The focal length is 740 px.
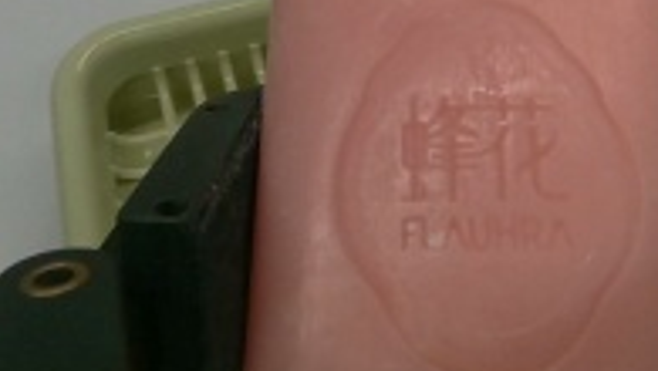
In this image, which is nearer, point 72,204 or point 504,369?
point 504,369

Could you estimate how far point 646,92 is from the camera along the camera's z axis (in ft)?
0.233

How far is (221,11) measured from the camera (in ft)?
0.627

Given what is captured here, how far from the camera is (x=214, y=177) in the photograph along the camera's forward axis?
7.3 cm

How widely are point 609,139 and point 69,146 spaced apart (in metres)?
0.137

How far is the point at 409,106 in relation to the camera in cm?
7.3

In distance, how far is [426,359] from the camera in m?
0.067

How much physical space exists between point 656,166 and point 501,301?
2.0 centimetres

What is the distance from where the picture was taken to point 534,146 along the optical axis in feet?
0.230

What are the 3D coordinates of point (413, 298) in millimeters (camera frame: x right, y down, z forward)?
(8, 10, 69)

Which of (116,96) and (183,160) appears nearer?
(183,160)

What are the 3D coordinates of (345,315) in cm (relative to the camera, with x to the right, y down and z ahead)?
(0.2, 1.2, 6.9)

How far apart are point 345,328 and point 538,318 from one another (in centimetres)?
1.8

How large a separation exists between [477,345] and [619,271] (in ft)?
0.049

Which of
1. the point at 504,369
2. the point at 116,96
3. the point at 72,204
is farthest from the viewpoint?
the point at 116,96

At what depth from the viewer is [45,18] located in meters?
0.232

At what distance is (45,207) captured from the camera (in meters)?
0.204

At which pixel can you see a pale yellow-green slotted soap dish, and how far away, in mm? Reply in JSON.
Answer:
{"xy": [126, 99], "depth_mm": 196}
